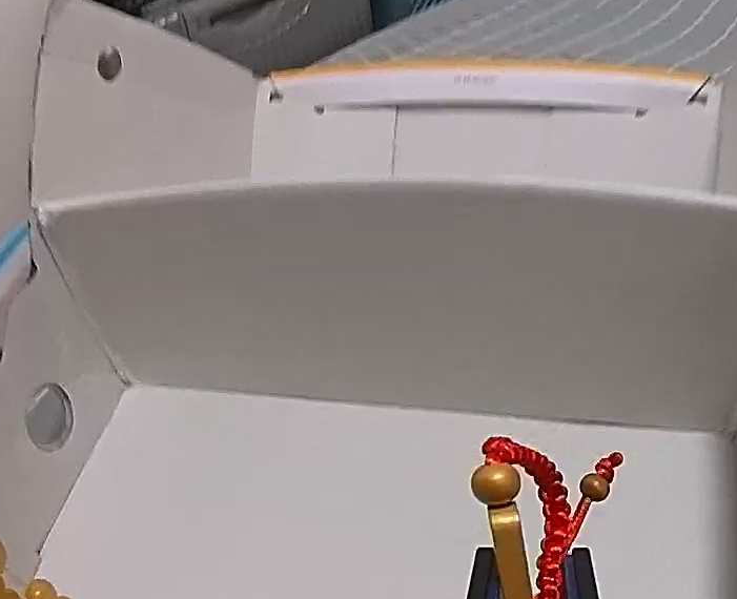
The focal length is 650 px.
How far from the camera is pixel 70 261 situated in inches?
12.03

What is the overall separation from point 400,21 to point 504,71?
631mm

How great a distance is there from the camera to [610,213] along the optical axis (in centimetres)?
20.8

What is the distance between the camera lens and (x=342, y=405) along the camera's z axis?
1.037 feet

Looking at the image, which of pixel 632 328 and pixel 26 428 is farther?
pixel 26 428

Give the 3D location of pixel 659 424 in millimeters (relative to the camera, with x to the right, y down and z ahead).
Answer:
(127, 54, 261)

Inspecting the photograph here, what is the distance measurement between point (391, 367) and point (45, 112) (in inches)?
8.85

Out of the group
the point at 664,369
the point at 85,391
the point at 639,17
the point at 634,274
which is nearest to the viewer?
the point at 634,274

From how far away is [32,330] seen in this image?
29.5 centimetres

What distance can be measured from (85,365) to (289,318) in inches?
5.19

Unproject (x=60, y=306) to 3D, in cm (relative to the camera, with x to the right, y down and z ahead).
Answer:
(-16.3, -0.3, 31.4)

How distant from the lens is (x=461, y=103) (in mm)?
449

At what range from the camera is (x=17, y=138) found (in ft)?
2.82

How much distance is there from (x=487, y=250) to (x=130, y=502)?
211 mm

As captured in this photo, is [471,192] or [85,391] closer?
[471,192]

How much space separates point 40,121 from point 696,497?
0.36m

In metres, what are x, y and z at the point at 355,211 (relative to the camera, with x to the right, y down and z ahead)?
(-0.005, -0.033, 0.242)

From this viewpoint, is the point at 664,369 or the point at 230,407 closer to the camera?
the point at 664,369

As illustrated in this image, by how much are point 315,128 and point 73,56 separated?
8.36 inches

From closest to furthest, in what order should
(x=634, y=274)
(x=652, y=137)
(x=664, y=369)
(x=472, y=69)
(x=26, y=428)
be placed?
(x=634, y=274)
(x=664, y=369)
(x=26, y=428)
(x=652, y=137)
(x=472, y=69)

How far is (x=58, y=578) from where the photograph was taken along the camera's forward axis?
0.901ft

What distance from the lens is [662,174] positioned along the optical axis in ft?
1.32

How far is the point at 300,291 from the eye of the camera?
0.28 m
